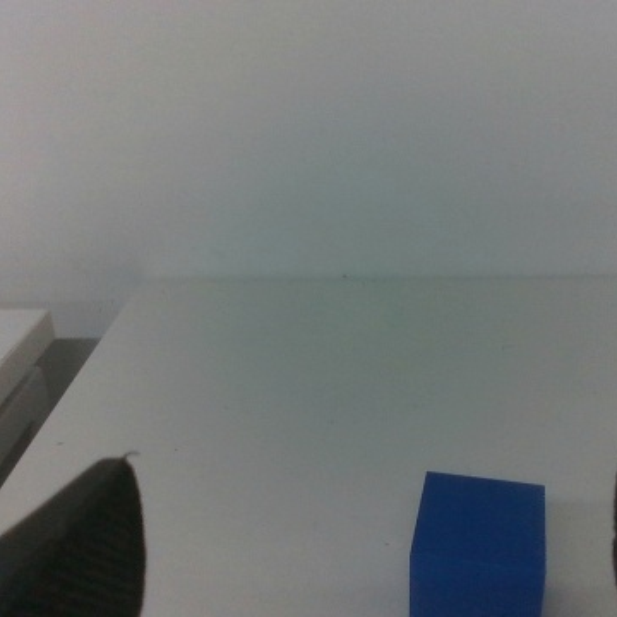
[request] Would the tool's pointing direction hit within 5 cm of the blue cube?
[reply] no
[request] remaining fingertip advance to the blue cube, in cm?
[reply] 14.0 cm
